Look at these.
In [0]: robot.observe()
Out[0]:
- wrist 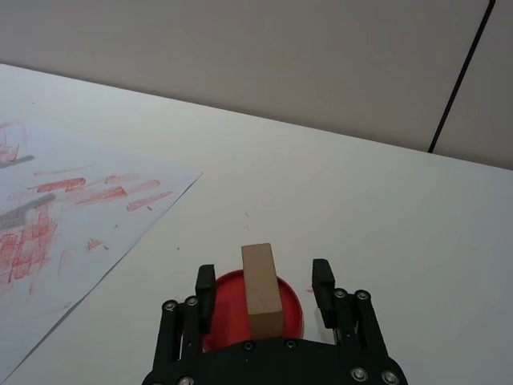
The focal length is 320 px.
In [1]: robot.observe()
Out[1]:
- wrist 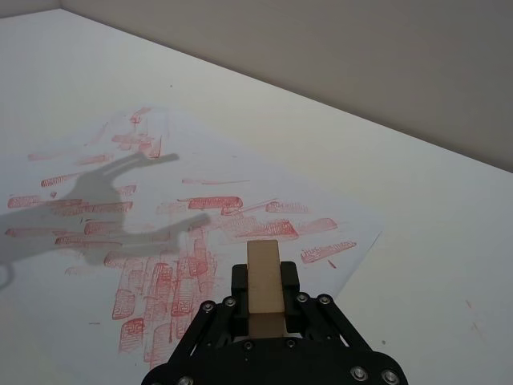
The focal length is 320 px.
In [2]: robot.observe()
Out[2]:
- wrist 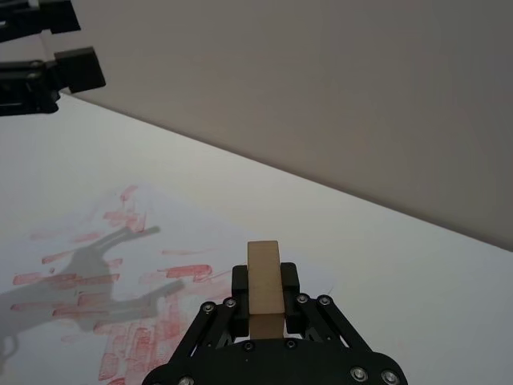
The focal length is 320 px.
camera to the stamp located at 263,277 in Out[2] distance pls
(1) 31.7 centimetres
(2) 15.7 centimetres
(2)
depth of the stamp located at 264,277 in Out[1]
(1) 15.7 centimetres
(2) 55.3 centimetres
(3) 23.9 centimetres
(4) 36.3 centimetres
(1)
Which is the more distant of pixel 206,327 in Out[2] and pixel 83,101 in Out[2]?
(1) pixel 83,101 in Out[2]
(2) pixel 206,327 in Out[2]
(1)
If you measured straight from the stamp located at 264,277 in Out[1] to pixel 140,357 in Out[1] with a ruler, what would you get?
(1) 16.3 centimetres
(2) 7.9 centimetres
(2)
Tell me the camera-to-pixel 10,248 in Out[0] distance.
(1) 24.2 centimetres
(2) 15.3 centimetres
(1)
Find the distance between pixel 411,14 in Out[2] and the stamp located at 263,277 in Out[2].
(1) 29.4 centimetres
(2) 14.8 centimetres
(1)
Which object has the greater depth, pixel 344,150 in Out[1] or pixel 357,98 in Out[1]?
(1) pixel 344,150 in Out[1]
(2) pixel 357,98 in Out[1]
(2)
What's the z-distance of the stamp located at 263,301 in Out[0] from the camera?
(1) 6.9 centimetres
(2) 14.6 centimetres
(2)
